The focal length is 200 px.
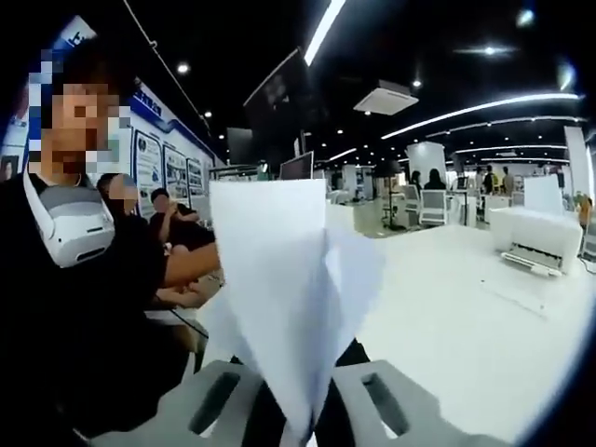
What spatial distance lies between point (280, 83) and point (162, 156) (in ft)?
7.542

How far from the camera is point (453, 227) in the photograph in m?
0.860

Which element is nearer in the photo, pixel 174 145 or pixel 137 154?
pixel 137 154

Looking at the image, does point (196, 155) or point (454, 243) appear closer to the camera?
point (454, 243)

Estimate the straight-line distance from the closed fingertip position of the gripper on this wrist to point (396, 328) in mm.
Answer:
227

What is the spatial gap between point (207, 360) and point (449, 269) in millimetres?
588

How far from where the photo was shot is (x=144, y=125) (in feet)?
5.125

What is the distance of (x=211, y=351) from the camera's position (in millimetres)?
239

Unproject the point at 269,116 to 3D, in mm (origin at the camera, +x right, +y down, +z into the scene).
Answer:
(-155, -586, 930)

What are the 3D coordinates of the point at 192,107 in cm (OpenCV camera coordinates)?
(-201.3, -225.2, 283.3)

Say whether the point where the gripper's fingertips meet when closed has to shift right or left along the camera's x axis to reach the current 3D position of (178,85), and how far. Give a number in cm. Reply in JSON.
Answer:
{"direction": "left", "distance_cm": 183.2}

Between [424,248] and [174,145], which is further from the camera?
[174,145]

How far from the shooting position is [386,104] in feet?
9.232

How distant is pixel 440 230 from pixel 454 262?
479 millimetres

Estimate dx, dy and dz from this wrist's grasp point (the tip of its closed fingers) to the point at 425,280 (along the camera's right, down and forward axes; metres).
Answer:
(0.295, 0.077, 0.267)

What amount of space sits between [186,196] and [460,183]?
4.847m

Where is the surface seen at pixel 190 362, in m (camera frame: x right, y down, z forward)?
(-0.234, 0.295, 0.301)

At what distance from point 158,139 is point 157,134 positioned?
0.070m

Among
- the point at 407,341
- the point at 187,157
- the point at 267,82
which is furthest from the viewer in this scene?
the point at 187,157

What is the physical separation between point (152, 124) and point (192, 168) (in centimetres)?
177.7

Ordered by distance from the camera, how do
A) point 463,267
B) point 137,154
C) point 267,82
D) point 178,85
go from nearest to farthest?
1. point 463,267
2. point 267,82
3. point 137,154
4. point 178,85

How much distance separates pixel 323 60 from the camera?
2.011m

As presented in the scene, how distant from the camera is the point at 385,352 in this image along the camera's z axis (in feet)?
0.709

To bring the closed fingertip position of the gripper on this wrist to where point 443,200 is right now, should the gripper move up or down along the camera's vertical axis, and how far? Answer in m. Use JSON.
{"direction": "up", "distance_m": 0.442}

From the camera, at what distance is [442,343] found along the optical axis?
195 mm

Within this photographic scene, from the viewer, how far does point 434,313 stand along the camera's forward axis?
0.270m

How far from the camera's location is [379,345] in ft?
0.765
